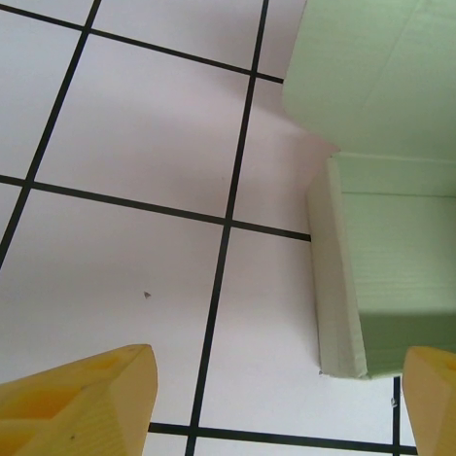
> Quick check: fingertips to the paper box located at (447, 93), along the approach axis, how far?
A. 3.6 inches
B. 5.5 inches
A
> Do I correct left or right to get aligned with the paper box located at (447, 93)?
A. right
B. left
A
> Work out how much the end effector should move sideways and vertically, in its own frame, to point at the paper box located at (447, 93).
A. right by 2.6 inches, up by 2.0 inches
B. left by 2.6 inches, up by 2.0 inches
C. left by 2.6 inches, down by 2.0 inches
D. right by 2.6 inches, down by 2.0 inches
A
